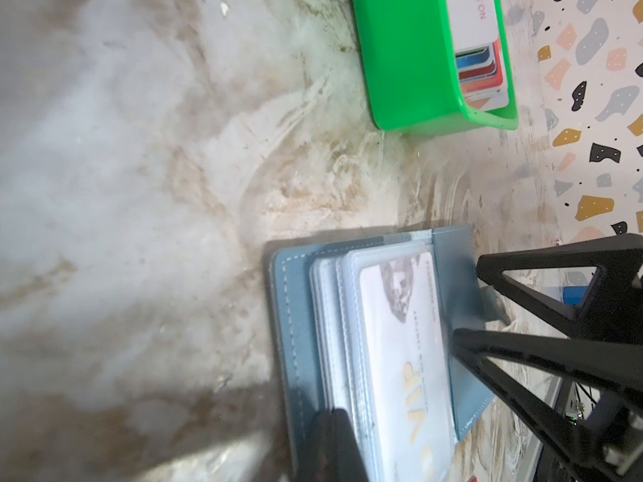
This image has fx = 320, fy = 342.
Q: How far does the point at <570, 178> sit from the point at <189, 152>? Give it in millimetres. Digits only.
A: 671
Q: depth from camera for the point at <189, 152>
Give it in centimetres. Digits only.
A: 8.1
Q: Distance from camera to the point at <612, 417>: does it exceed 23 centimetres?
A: no
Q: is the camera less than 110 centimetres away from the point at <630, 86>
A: yes
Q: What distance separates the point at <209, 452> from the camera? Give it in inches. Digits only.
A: 3.0
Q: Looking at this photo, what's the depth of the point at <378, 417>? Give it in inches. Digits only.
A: 3.7
